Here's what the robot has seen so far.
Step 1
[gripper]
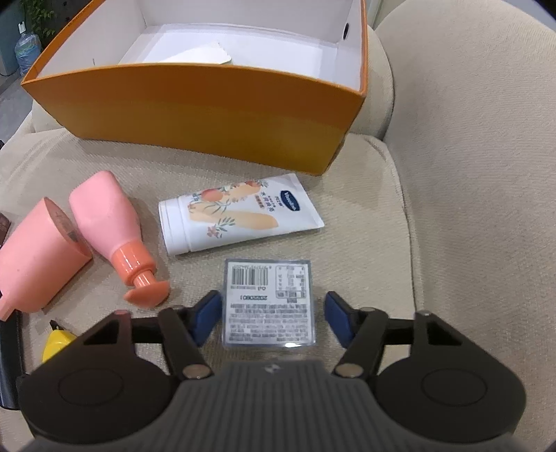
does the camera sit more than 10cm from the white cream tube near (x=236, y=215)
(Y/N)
Y
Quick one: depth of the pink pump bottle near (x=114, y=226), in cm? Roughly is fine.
14cm
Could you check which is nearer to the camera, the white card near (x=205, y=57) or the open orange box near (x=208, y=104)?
The open orange box
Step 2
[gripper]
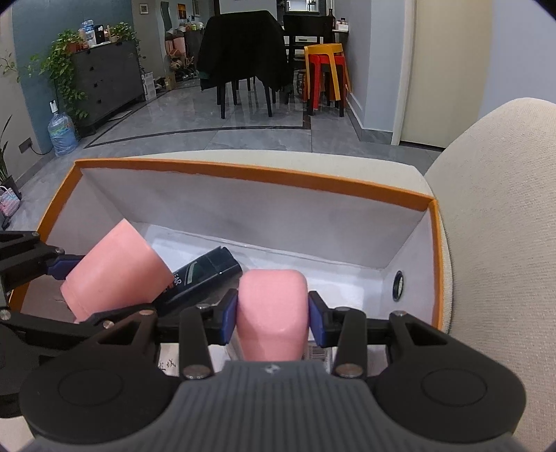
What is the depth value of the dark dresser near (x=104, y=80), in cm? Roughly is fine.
202cm
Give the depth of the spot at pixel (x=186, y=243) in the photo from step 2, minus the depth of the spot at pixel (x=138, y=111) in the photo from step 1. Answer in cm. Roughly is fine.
9cm
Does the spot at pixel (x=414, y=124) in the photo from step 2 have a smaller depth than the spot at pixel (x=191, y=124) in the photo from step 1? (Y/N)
N
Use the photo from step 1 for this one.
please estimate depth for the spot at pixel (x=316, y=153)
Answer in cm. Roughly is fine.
20cm
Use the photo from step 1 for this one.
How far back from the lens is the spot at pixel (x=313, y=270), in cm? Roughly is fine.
19cm
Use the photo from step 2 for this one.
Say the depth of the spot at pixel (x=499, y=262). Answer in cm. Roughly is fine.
18cm
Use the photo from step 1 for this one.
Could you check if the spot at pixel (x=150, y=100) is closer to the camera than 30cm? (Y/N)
Y
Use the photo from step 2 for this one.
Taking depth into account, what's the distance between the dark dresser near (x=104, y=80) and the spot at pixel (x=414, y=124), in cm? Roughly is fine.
303cm
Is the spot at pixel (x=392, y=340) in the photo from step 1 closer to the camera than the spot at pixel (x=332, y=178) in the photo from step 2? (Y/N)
Y
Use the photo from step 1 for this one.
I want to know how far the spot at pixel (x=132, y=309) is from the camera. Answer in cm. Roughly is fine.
15cm
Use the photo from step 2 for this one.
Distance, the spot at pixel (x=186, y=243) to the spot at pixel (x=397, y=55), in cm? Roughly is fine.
155cm
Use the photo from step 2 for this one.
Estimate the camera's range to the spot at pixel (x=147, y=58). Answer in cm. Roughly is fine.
300cm
